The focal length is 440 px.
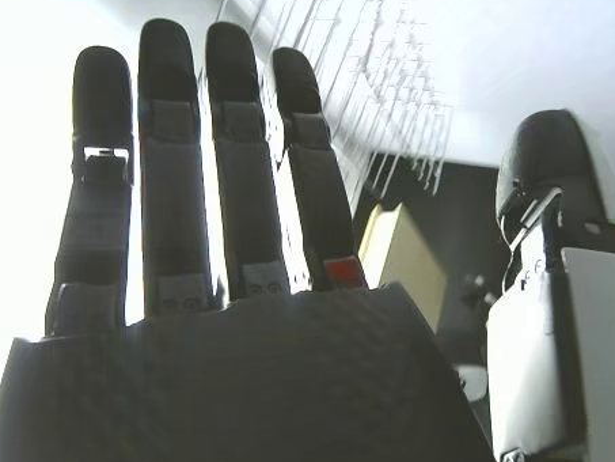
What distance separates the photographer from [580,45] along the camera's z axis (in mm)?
305

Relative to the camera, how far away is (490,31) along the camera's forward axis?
327 mm

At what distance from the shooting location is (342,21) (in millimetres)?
371

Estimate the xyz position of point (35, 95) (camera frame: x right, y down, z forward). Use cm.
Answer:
(-17.3, -8.6, 28.9)

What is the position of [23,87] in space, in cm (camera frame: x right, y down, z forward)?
(-17.6, -8.9, 28.1)

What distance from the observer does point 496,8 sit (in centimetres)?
30.1

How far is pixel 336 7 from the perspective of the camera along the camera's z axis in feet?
1.170

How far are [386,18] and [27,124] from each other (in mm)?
272

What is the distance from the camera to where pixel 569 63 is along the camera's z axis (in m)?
0.328

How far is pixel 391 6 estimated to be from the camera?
33.4 cm

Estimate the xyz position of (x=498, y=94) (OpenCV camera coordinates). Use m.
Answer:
(0.185, -0.133, 0.405)

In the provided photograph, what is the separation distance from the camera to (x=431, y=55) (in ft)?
1.243

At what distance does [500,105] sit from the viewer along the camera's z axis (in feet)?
1.380
